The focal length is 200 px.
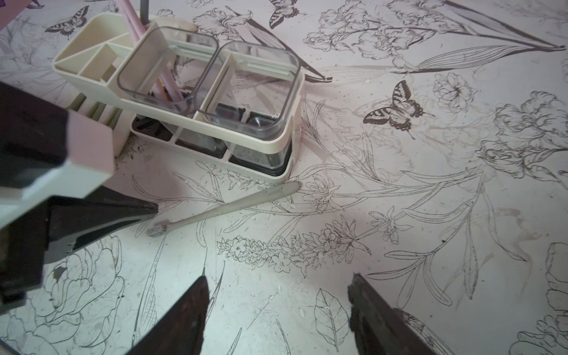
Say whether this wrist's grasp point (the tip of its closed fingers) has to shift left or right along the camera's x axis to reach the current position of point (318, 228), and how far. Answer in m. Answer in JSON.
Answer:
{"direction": "right", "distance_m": 0.045}

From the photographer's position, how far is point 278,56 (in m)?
0.182

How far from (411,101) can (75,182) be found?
1.157ft

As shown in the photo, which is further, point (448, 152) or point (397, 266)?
point (448, 152)

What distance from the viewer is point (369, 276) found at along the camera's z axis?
0.210 m

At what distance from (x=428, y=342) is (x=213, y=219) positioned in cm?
24.6

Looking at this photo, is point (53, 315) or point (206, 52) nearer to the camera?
point (206, 52)

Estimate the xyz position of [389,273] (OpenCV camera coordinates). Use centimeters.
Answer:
(11.6, 9.7, 21.0)

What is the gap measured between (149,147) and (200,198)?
109mm

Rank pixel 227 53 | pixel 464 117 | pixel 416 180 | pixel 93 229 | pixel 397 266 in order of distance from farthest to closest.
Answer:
pixel 464 117 → pixel 416 180 → pixel 397 266 → pixel 227 53 → pixel 93 229

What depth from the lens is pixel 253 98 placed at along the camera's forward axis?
29.7cm

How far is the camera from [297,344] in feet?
0.638

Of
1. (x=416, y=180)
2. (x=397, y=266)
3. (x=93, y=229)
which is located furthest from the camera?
(x=416, y=180)

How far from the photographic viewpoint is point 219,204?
24.5cm

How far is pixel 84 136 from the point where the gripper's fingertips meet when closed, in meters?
0.118

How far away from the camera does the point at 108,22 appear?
0.691ft

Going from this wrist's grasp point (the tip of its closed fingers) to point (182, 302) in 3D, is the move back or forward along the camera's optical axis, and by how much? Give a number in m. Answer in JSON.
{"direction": "back", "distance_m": 0.018}

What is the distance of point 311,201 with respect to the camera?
0.240m

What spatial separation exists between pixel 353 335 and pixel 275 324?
77 millimetres

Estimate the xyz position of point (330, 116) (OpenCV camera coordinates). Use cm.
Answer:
(7.1, -7.5, 27.8)

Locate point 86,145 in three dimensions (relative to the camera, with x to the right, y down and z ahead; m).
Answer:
(-0.095, -0.013, 0.098)

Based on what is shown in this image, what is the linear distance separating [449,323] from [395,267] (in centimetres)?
6.1

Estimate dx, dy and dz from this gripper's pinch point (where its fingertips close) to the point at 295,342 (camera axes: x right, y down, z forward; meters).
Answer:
(0.016, 0.102, 0.100)

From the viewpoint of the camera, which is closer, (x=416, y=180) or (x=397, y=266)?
(x=397, y=266)

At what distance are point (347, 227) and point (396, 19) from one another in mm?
335

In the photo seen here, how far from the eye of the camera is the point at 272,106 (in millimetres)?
290

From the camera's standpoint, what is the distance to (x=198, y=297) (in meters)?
0.084
